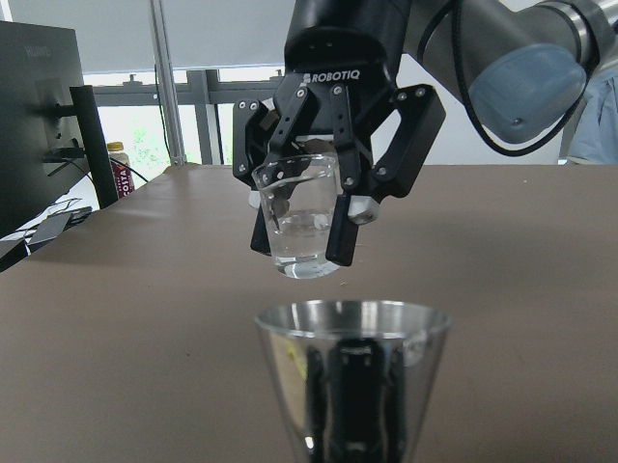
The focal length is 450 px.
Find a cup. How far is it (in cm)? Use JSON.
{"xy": [296, 185], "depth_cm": 26.0}
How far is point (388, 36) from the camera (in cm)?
28.5
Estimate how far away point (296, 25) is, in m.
0.295
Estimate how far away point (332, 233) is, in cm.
27.2
